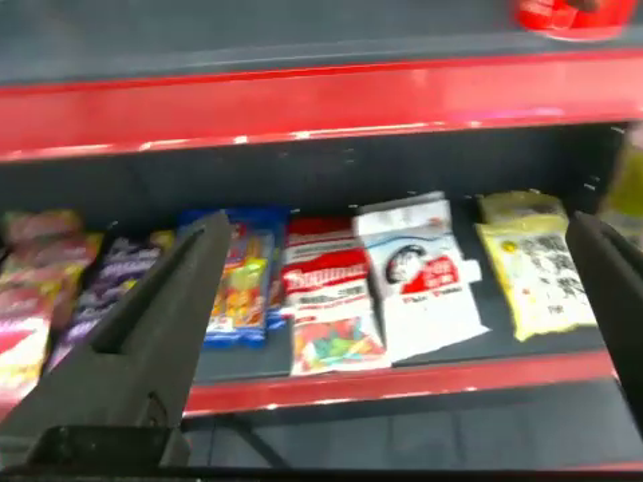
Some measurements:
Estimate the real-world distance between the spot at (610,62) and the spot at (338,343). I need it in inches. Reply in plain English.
Straight-line distance, the spot at (610,62) to the spot at (338,343): 17.1 inches.

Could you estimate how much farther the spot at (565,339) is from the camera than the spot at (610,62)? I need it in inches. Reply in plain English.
Along the depth axis, the spot at (565,339) lies beyond the spot at (610,62) by 12.4 inches.

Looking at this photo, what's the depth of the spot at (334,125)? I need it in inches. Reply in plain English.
Measured from the camera, the spot at (334,125) is 10.1 inches away.

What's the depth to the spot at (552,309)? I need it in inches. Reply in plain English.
The camera depth at the spot at (552,309) is 22.3 inches.

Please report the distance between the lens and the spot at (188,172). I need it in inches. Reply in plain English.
The camera is separated from the spot at (188,172) by 27.2 inches.

